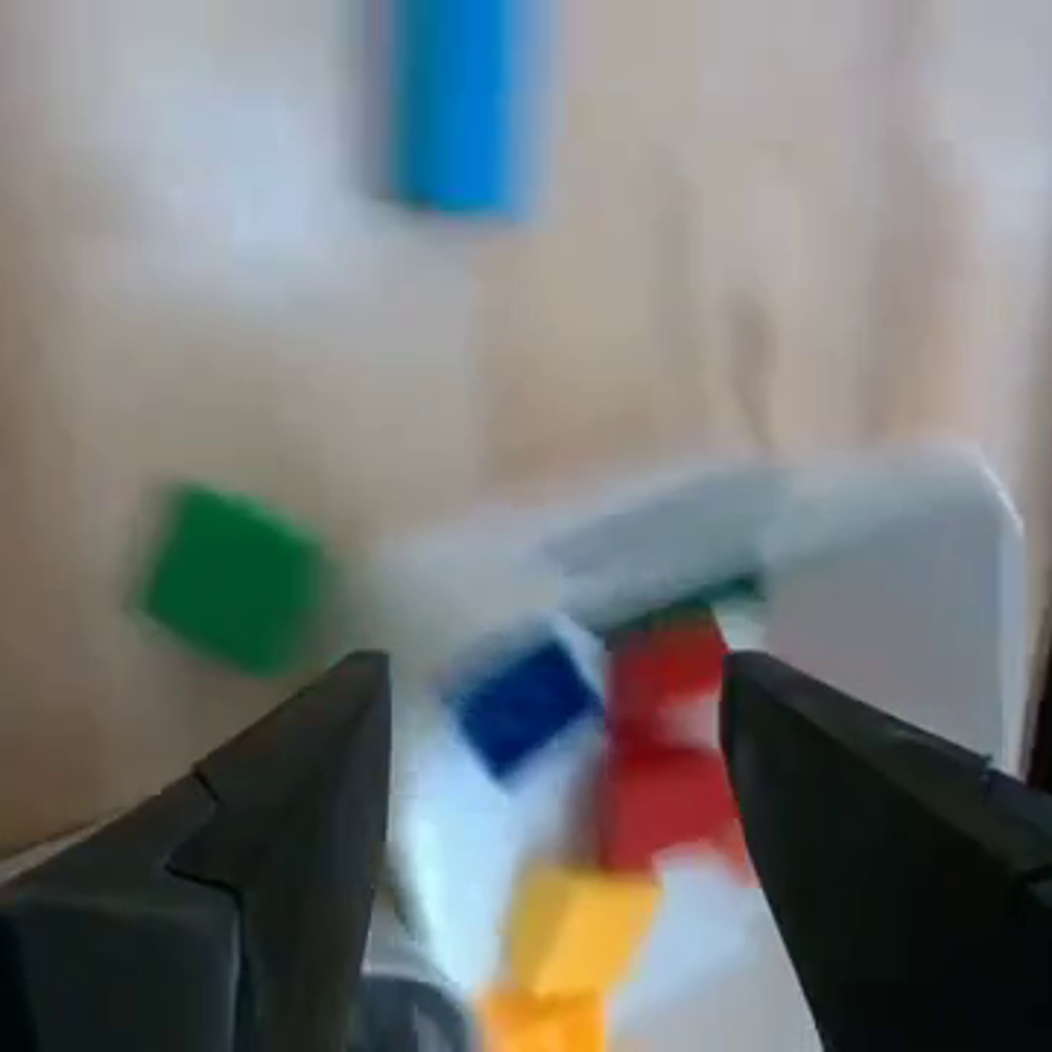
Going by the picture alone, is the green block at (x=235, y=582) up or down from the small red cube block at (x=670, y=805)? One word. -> Up
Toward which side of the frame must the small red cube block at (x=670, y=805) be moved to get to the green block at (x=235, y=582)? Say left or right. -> Left
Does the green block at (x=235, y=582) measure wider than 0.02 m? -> Yes
